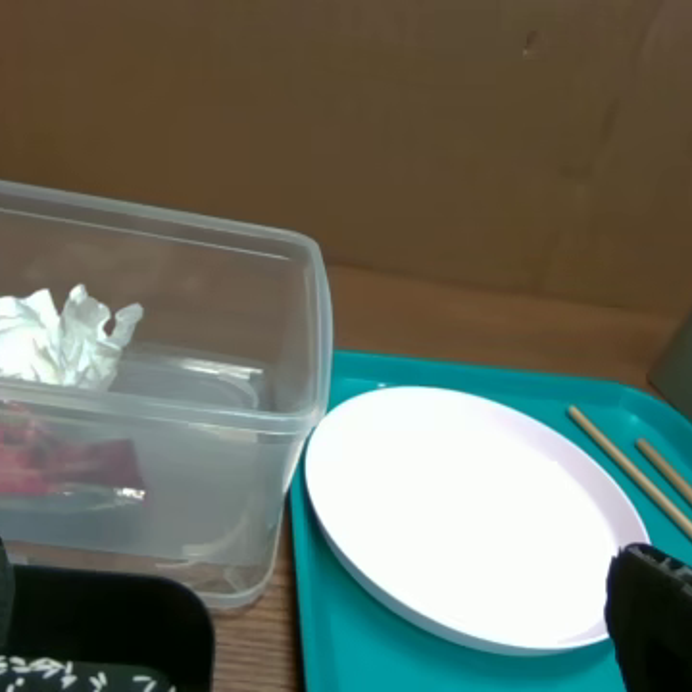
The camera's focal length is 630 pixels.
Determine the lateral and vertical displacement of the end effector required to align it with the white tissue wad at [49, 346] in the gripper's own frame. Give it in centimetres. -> Left by 13.9 cm; down by 7.2 cm
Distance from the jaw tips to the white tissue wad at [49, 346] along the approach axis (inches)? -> Roughly 8.8 in
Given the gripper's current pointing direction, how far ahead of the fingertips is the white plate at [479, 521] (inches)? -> Roughly 7.6 in
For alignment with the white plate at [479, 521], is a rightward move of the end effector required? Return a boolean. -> True
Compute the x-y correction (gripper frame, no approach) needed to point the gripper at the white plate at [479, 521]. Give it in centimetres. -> Right by 9.0 cm; down by 16.1 cm
